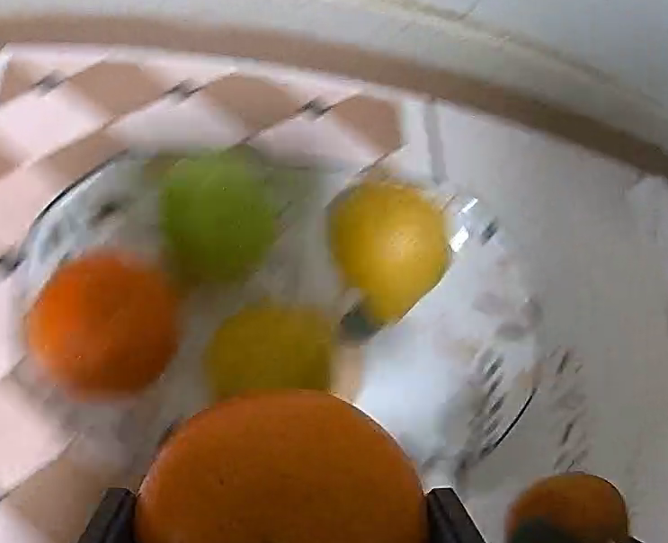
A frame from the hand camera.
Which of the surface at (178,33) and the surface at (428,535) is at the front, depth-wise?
the surface at (428,535)

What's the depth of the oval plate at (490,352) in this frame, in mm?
306 millimeters

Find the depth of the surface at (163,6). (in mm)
319 millimeters

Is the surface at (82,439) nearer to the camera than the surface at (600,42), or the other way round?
the surface at (82,439)

